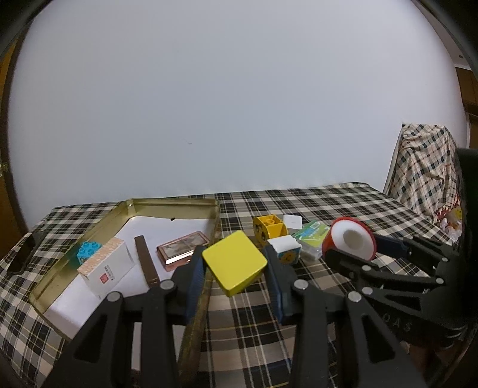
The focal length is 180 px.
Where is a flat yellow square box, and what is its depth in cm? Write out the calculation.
Position in the image: (234, 262)
Edges: (213, 277), (256, 247)
Apparent span = √((256 - 213)² + (277 - 247)²) = 52 px
Actual span ≈ 3.3 cm
Distance = focal length · actual span / apparent span = 180 · 3.3 / 52 = 11.4 cm
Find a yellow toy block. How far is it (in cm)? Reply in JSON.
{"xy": [269, 228], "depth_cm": 26.1}
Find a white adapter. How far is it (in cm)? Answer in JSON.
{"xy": [293, 221], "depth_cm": 31.5}
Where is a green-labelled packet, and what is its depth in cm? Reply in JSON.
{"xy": [312, 236], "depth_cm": 26.3}
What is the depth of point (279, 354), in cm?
12.2
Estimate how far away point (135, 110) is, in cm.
36.3
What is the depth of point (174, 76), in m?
0.346
